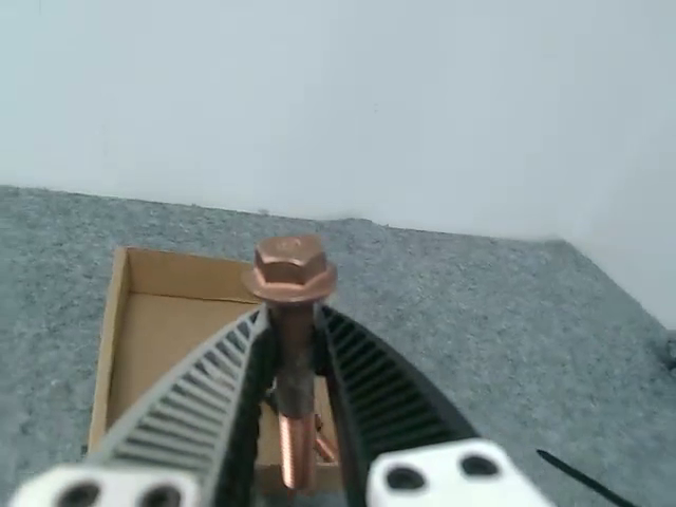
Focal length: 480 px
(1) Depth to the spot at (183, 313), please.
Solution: The z-distance from the camera to the spot at (183, 313) is 349 mm.
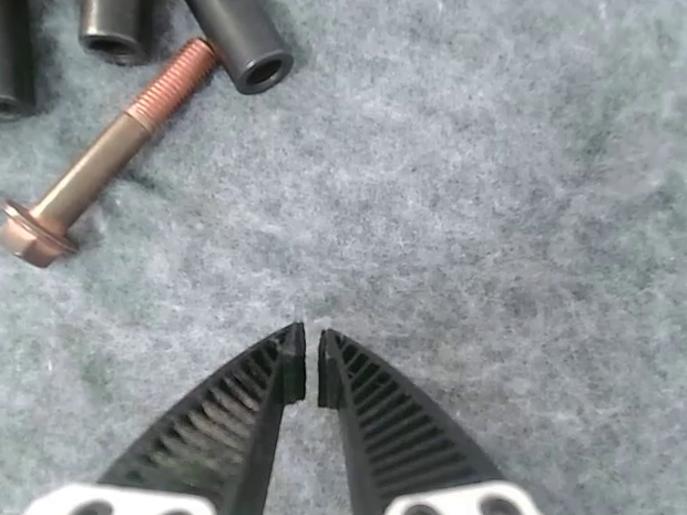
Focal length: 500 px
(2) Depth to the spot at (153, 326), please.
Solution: The z-distance from the camera to the spot at (153, 326) is 135 mm.
